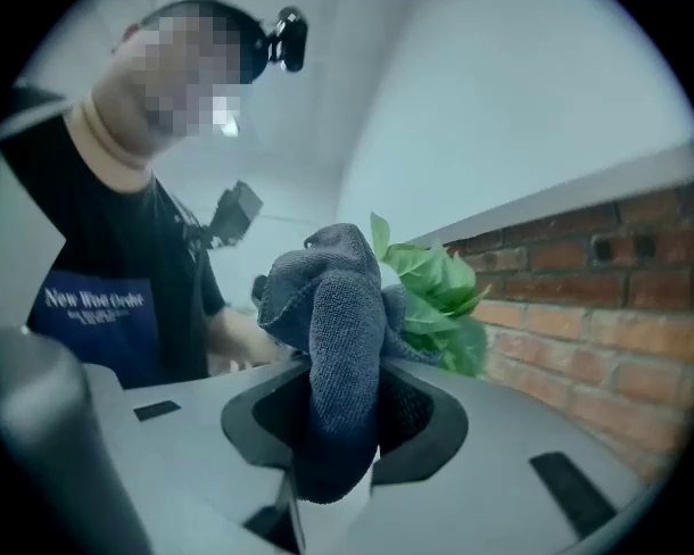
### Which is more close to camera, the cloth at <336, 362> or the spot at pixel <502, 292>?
The cloth at <336, 362>.

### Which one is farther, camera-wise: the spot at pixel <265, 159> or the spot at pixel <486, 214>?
The spot at pixel <265, 159>.

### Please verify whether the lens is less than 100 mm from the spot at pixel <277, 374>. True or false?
True.

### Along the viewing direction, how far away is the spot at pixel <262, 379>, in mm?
About 67 mm.

